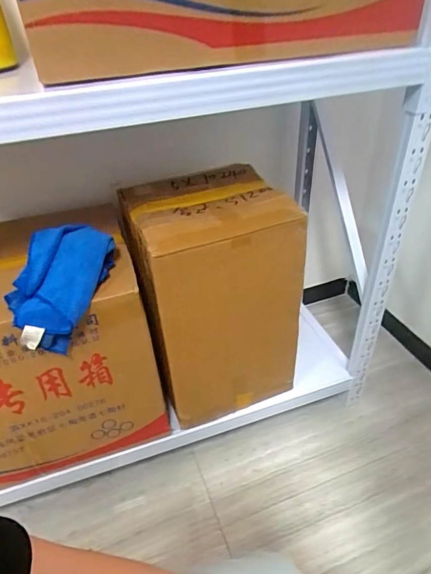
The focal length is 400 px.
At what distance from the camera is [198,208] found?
0.82 m

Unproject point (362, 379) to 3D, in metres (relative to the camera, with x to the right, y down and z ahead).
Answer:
(0.426, 0.269, 1.173)

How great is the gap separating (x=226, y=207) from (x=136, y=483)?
2.499 ft

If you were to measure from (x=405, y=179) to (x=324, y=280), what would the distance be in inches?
32.14

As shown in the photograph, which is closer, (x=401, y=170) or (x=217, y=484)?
(x=401, y=170)

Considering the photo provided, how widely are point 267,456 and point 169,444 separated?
0.28 m

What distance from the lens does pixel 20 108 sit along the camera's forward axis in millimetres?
526

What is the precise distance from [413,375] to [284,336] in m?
0.61

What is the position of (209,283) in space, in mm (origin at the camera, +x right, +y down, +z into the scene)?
(-12, -7, 798)

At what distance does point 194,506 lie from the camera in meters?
1.02

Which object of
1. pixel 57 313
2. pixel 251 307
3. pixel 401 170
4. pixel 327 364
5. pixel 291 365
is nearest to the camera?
pixel 57 313

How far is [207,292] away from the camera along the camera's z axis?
32.09 inches

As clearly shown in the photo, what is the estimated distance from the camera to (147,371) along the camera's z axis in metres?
0.84

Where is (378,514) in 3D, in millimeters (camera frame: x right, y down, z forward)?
(394, 549, 978)

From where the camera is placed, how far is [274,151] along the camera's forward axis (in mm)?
957

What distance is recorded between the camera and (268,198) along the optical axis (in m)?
0.80

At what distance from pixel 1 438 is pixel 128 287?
427 millimetres

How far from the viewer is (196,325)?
2.871ft

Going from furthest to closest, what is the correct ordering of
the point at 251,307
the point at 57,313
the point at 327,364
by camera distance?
1. the point at 327,364
2. the point at 251,307
3. the point at 57,313

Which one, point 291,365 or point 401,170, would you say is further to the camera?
point 291,365

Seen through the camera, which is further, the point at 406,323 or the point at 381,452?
the point at 406,323

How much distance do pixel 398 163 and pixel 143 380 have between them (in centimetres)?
65.9

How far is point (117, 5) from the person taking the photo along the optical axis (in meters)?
0.52
